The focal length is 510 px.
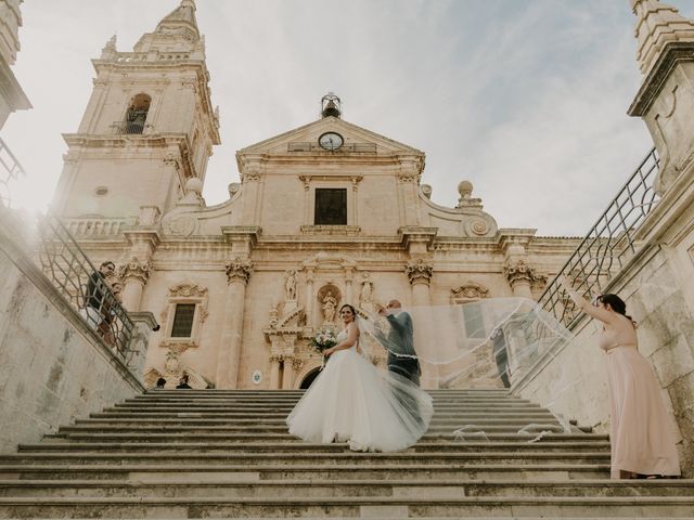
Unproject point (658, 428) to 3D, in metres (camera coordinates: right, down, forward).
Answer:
(2.82, 1.52, 4.61)

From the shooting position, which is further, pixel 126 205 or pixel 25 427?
pixel 126 205

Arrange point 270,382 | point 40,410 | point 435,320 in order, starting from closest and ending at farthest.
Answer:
point 40,410, point 435,320, point 270,382

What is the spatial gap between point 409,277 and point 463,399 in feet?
30.9

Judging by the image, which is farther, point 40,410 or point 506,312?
point 506,312

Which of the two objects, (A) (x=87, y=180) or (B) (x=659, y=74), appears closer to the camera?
(B) (x=659, y=74)

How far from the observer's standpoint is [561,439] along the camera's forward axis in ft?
21.3

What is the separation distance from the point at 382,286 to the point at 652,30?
13162 millimetres

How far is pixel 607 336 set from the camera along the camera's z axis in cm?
514

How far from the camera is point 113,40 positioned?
2972 centimetres

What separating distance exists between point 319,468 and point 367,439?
2.16ft

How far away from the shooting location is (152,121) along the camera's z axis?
84.8 feet

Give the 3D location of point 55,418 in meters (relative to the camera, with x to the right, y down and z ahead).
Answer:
(-3.98, 2.17, 6.97)

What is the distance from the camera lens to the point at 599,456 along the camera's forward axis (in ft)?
18.6

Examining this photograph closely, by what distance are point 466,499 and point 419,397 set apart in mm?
2374

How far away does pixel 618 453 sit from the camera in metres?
4.66

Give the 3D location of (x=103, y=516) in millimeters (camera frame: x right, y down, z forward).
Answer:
(-1854, 1953, 3883)

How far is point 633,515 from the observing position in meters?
4.03

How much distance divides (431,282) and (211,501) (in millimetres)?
15245

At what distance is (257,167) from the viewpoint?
21656mm

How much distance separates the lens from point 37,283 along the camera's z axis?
6.59 m

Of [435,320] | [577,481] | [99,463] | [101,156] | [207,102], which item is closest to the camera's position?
[577,481]

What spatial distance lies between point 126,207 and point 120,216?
71cm
